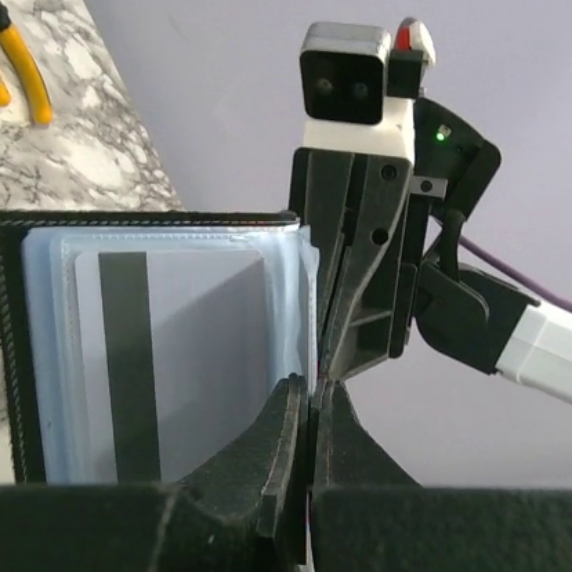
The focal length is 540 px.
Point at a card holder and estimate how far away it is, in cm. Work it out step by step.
Pixel: (151, 326)
Edges: (2, 347), (314, 347)
Span in the image = 314 − 2 = 312 px
True span ≈ 8.0 cm
Distance from the camera = focal length × true span ÷ span in the image = 540 × 8.0 ÷ 312 = 13.8 cm
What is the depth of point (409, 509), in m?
0.034
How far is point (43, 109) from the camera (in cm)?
40.4
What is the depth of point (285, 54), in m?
0.599
